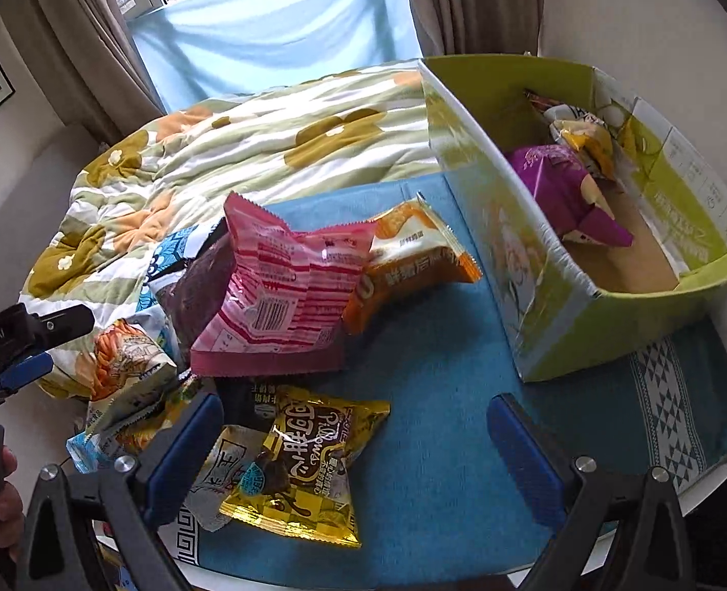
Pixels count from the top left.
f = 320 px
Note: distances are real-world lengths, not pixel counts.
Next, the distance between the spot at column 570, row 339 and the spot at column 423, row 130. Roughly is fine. About 628 millimetres apart.
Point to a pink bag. column 280, row 300
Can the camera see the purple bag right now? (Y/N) Y
